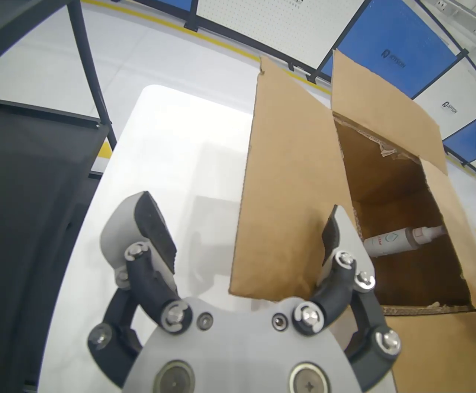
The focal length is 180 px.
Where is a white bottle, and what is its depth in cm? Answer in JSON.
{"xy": [397, 239], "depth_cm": 28.6}
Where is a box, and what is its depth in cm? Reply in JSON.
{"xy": [293, 167], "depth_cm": 14.4}
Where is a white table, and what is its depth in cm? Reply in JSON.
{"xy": [164, 149], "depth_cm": 30.1}
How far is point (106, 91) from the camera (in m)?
1.072
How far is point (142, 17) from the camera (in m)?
1.559
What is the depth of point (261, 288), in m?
0.103
